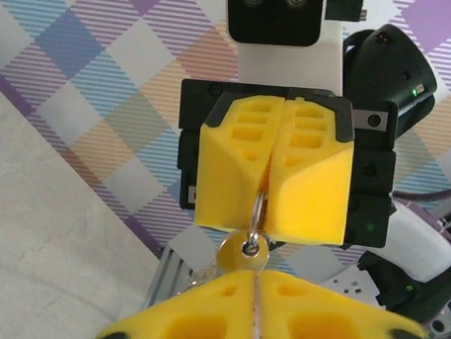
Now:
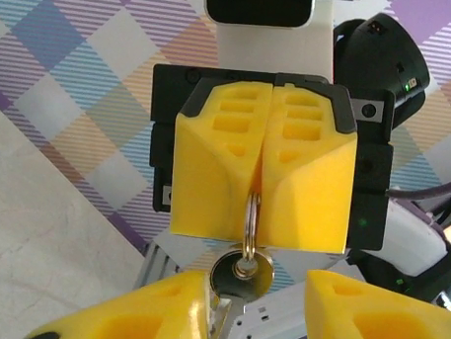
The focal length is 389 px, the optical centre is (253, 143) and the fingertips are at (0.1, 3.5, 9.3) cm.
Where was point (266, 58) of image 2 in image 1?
[281, 73]
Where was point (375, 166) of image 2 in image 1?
[379, 171]
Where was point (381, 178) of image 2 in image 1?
[385, 182]
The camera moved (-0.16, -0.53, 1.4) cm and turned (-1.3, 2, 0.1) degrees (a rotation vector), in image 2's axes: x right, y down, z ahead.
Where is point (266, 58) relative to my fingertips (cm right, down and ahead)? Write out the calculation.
Same point in image 1: (281, 73)
Lens distortion: small
Without the rotation = (281, 73) rotated by (1.3, -2, -0.1) degrees = (267, 64)
Disparity in y = 64 - 58 = 6 px, too small to triangulate
Depth by eye ~ 16.3 cm
Right of the camera = (x - centre x) * depth / focal length = (266 - 253) * 16.3 / 389 = 0.5 cm
Down from the camera = (y - centre y) * depth / focal length = (58 - 143) * 16.3 / 389 = -3.6 cm
Offset = (right, down, depth) - fingertips = (0.5, -3.6, 16.3) - (0.1, 3.5, 9.3) = (0.4, -7.1, 7.0) cm
Would the fingertips close on that exact spot? no
